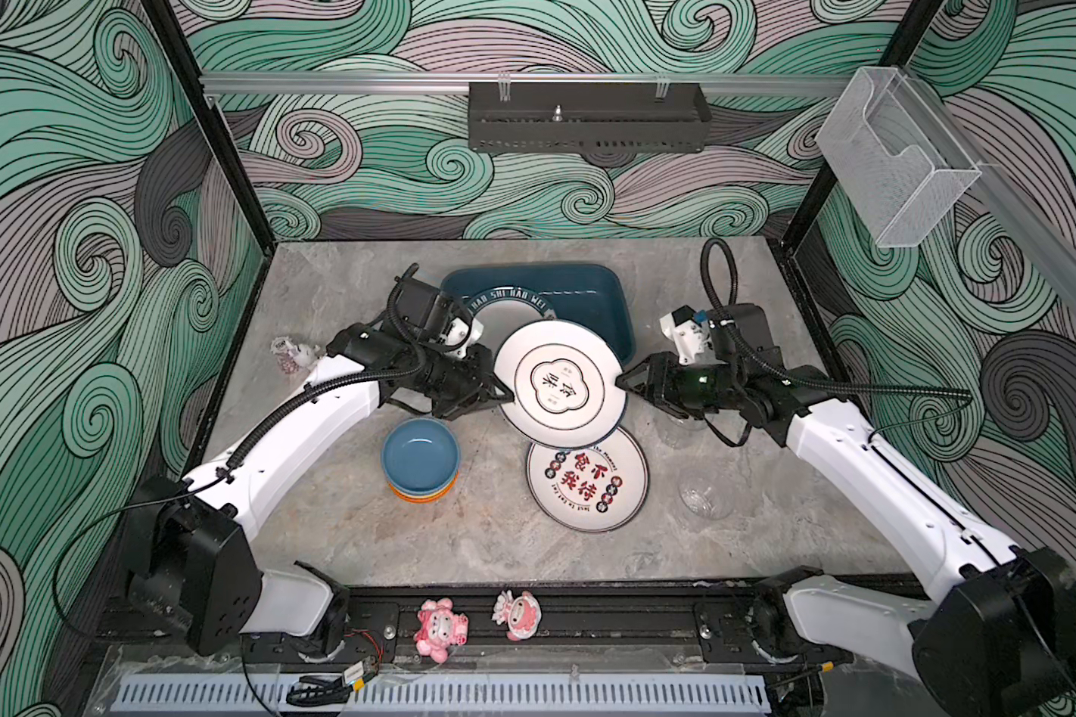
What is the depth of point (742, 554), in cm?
82.1
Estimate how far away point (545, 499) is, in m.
0.864
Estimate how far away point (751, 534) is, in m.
0.841
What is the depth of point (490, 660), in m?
0.728
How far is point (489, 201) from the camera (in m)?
1.206
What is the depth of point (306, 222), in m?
1.251
